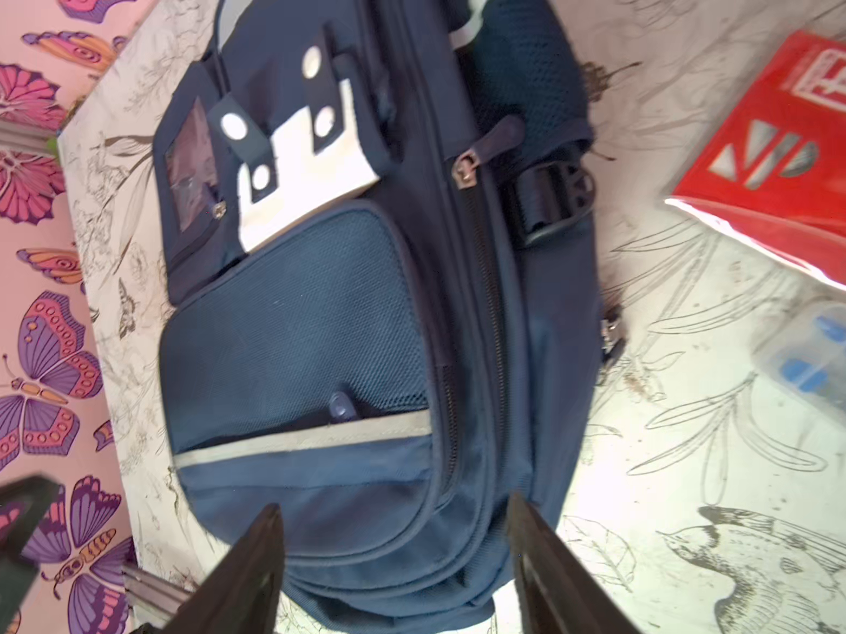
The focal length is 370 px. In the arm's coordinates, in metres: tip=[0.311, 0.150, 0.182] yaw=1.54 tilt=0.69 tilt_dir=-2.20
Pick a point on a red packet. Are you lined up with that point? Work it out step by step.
Red packet: pixel (807, 147)
Where the gripper would land if lowered straight down: (489, 425)
Error right in the image ~ 0.111 m
Error up in the image ~ 0.112 m
Image right, in the arm's axes = (cos(yaw), sin(yaw)) = (cos(1.54), sin(1.54)) = (0.031, 1.000)
Image up, in the arm's axes = (-sin(yaw), cos(yaw)) = (-1.000, 0.031)
Move = error right * image right + error up * image up = 0.111 * (0.031, 1.000) + 0.112 * (-1.000, 0.031) = (-0.109, 0.114) m
Goal = tip + move = (0.311, 0.150) + (-0.109, 0.114) = (0.202, 0.264) m
Distance to move = sqrt((-0.109)**2 + 0.114**2) = 0.158 m
Lined up (within 0.02 m)? 0.158 >= 0.02, so no
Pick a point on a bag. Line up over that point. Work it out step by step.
Bag: pixel (306, 336)
Where the gripper would land if lowered straight down: (489, 425)
Error right in the image ~ -0.101 m
Error up in the image ~ 0.029 m
Image right, in the arm's axes = (cos(yaw), sin(yaw)) = (cos(1.54), sin(1.54)) = (0.031, 1.000)
Image up, in the arm's axes = (-sin(yaw), cos(yaw)) = (-1.000, 0.031)
Move = error right * image right + error up * image up = -0.101 * (0.031, 1.000) + 0.029 * (-1.000, 0.031) = (-0.032, -0.100) m
Goal = tip + move = (0.311, 0.150) + (-0.032, -0.100) = (0.279, 0.050) m
Distance to move = sqrt((-0.032)**2 + (-0.100)**2) = 0.105 m
Lined up before moving (within 0.02 m)? 0.105 >= 0.02, so no
